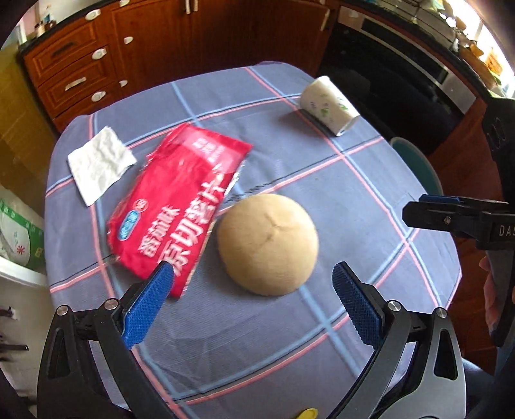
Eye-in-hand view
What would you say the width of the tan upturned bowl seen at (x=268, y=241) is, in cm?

Close to 9.0 cm.

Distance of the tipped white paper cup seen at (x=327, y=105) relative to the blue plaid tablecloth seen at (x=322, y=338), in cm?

Just about 29.4 cm.

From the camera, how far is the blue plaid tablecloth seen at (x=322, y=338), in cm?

I'd say 15.3 cm.

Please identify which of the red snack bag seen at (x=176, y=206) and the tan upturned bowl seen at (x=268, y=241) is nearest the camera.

The tan upturned bowl is closest.

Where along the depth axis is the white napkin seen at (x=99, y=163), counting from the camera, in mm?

About 208 mm.

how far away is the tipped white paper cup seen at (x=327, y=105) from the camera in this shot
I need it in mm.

The tipped white paper cup seen at (x=327, y=105) sits about 246 mm away.

